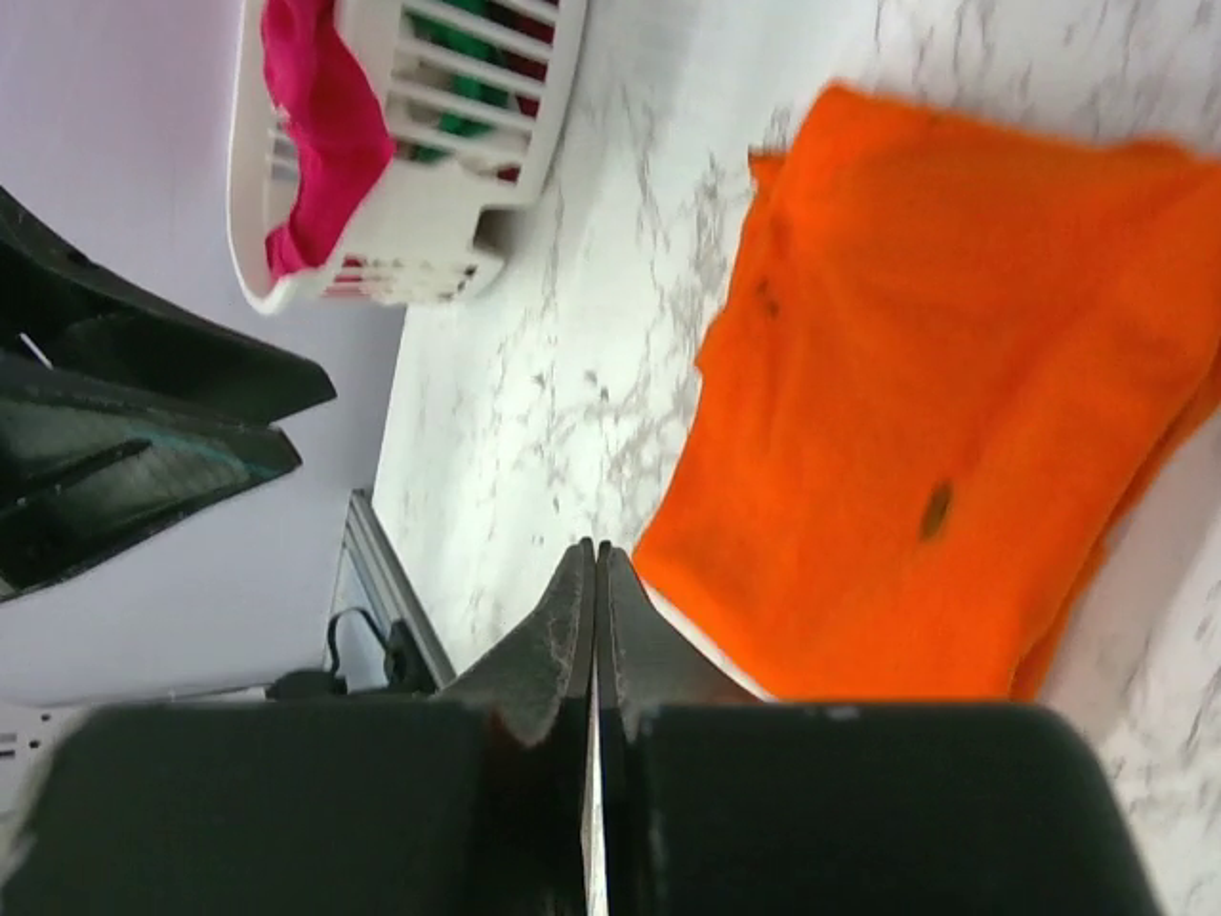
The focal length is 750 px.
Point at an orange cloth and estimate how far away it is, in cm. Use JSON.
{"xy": [956, 361], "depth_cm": 25.0}
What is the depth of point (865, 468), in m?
0.270
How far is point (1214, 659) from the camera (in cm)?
20.7
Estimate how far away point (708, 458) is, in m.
0.345
